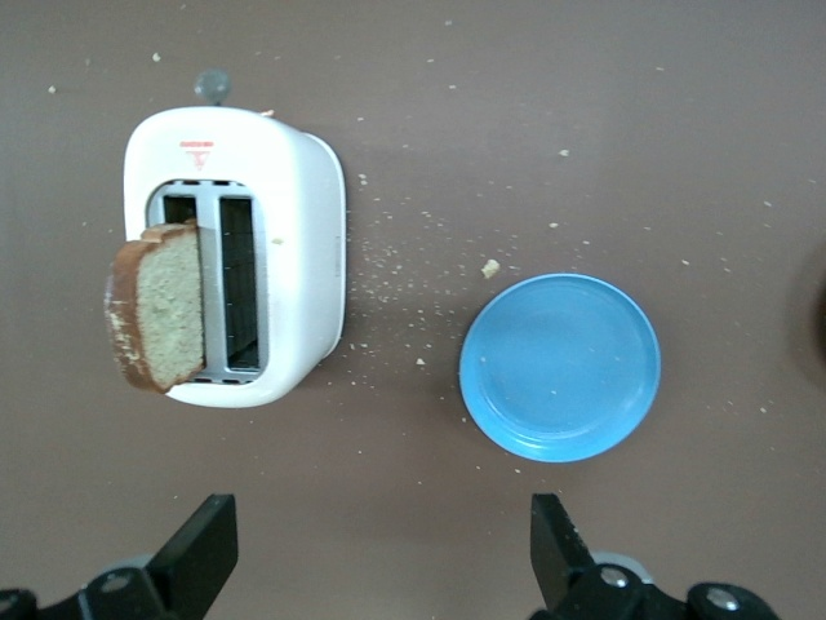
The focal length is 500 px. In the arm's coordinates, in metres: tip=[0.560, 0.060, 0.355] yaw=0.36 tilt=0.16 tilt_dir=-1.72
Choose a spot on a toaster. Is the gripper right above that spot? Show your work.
Toaster: pixel (298, 233)
Spot straight below the gripper: (434, 296)
Error right in the image ≈ -0.089 m
Error up in the image ≈ 0.076 m
Image right, in the arm's axes = (cos(yaw), sin(yaw)) = (cos(0.36), sin(0.36)) = (0.936, 0.352)
Image up, in the arm's axes = (-sin(yaw), cos(yaw)) = (-0.352, 0.936)
Move = error right * image right + error up * image up = -0.089 * (0.936, 0.352) + 0.076 * (-0.352, 0.936) = (-0.110, 0.040) m
New position = tip + move = (0.560, 0.060) + (-0.110, 0.040) = (0.450, 0.100) m
Distance to move = sqrt((-0.110)^2 + 0.040^2) = 0.117 m
Lined up (within 0.02 m)? 0.117 >= 0.02, so no
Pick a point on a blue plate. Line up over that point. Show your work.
Blue plate: pixel (562, 366)
Spot straight below the gripper: (434, 296)
Error right in the image ≈ 0.133 m
Error up in the image ≈ -0.073 m
Image right, in the arm's axes = (cos(yaw), sin(yaw)) = (cos(0.36), sin(0.36)) = (0.936, 0.352)
Image up, in the arm's axes = (-sin(yaw), cos(yaw)) = (-0.352, 0.936)
Move = error right * image right + error up * image up = 0.133 * (0.936, 0.352) + (-0.073) * (-0.352, 0.936) = (0.150, -0.022) m
New position = tip + move = (0.560, 0.060) + (0.150, -0.022) = (0.710, 0.038) m
Distance to move = sqrt(0.150^2 + (-0.022)^2) = 0.152 m
Lined up before the move (within 0.02 m)? 0.152 >= 0.02, so no
